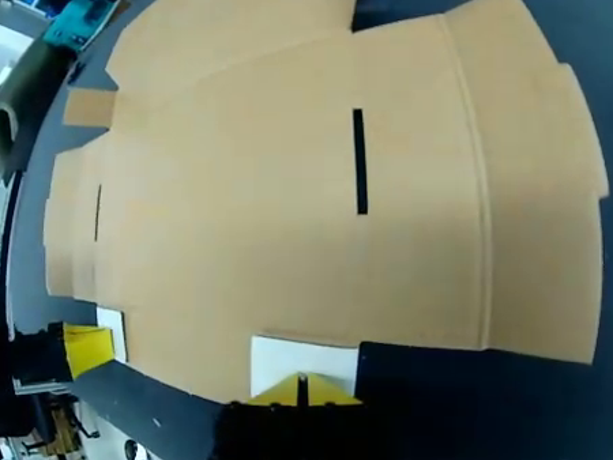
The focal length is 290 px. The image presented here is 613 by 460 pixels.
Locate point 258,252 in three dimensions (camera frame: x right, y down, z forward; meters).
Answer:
(-0.020, 0.009, 0.118)

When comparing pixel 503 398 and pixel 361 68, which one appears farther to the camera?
pixel 361 68

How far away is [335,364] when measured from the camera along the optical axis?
9.6 centimetres

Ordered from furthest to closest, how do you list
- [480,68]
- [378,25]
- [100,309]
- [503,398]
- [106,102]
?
[106,102]
[100,309]
[378,25]
[480,68]
[503,398]

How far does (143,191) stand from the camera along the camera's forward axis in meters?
0.162

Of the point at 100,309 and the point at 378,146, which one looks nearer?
the point at 378,146

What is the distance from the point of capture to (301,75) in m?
0.132

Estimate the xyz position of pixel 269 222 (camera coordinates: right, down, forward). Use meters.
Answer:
(-0.016, -0.003, 0.120)

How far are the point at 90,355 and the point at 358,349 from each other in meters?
0.159

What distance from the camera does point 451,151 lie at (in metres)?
0.096

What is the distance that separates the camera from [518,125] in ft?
0.283

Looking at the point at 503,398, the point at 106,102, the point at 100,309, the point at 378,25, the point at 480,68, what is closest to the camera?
the point at 503,398

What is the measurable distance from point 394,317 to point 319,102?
9.8 centimetres

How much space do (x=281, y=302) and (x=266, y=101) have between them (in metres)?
0.100

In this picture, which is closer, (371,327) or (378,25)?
(371,327)

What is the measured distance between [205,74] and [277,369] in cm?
18.4

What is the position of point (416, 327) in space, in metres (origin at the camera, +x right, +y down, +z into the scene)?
(0.038, 0.032, 0.089)

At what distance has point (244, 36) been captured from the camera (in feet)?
0.527

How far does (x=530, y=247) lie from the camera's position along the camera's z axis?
7.8 cm

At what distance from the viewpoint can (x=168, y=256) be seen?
0.140 meters

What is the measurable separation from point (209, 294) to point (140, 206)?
8.4cm

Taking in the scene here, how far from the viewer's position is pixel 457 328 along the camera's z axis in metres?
0.083

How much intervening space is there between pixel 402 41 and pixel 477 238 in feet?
0.333
